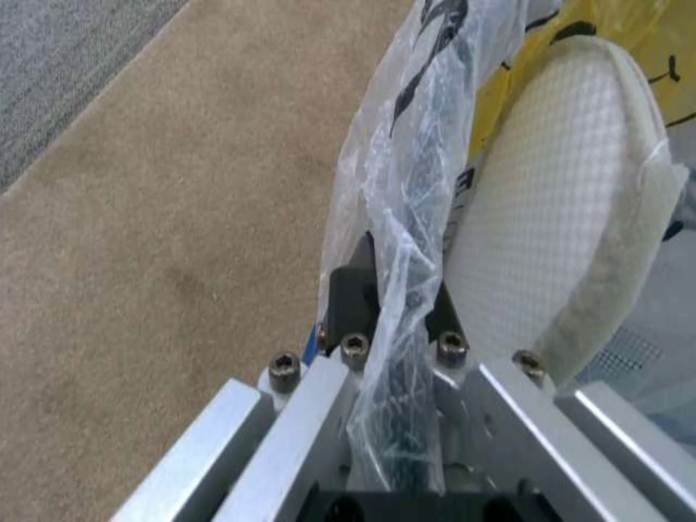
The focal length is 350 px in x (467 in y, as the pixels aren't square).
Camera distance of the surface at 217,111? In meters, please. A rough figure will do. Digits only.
0.53
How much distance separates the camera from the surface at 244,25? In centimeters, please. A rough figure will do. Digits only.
59
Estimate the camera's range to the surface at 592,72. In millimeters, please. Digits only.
133
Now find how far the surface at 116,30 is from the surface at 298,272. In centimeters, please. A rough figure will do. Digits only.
42
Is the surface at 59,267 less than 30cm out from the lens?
No
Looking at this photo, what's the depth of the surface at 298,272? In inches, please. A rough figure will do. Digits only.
18
